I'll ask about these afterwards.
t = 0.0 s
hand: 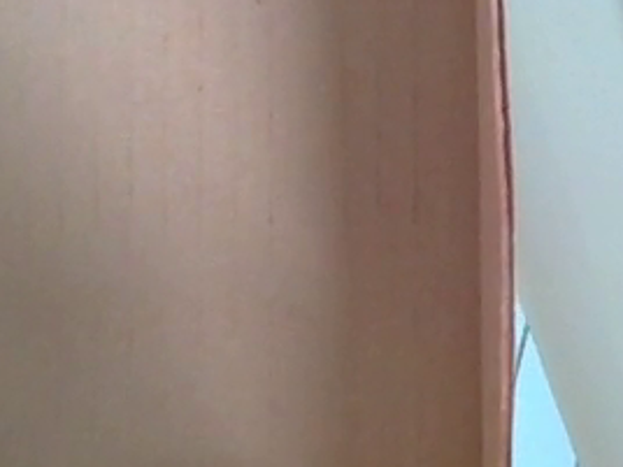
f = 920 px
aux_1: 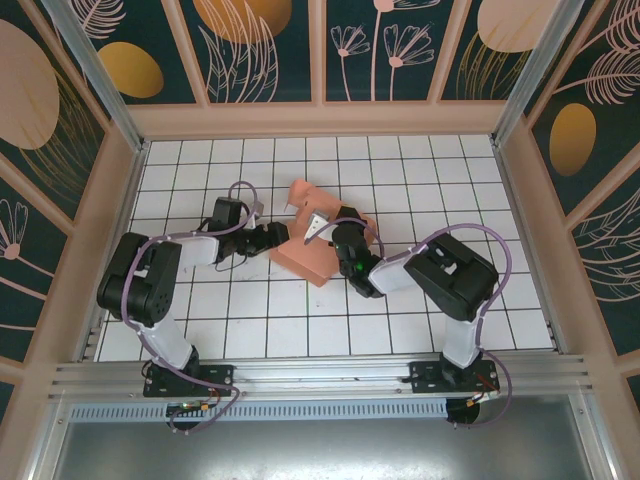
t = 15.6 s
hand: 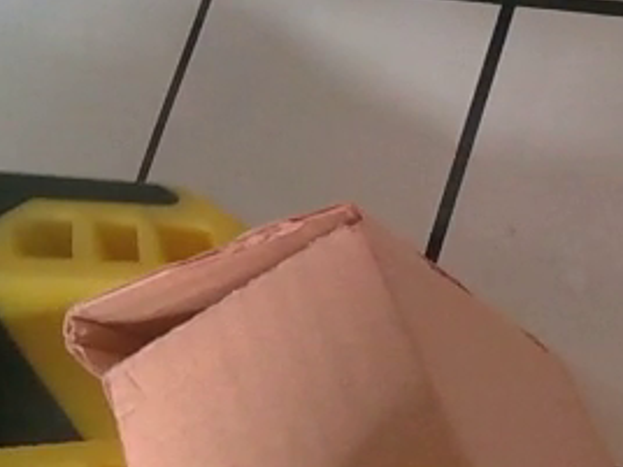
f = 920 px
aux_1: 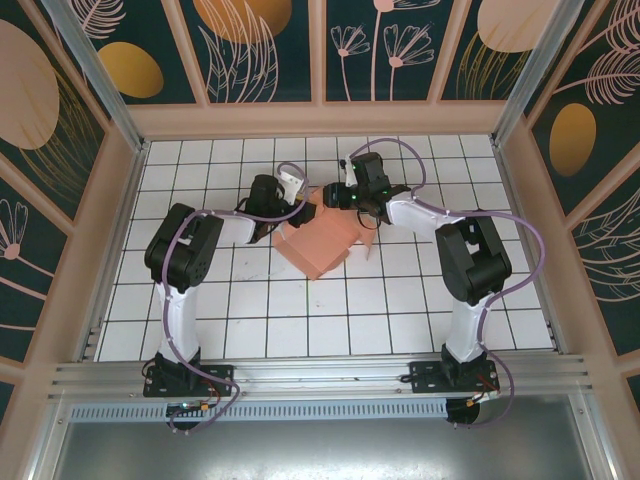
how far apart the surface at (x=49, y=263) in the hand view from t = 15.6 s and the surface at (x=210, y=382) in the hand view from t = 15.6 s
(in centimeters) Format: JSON {"answer_cm": 6.7}
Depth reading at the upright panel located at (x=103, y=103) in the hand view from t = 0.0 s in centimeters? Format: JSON {"answer_cm": 13.3}
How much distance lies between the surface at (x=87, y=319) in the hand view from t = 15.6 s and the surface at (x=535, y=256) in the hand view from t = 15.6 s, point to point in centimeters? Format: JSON {"answer_cm": 10.5}
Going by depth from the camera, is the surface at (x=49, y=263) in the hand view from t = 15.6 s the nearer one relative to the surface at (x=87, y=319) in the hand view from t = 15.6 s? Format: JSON {"answer": false}
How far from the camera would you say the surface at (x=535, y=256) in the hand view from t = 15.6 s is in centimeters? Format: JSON {"answer_cm": 19.9}
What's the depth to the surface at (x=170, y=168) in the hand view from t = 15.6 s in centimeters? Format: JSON {"answer_cm": 27.0}
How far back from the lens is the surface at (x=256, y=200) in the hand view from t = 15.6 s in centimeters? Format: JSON {"answer_cm": 24.9}
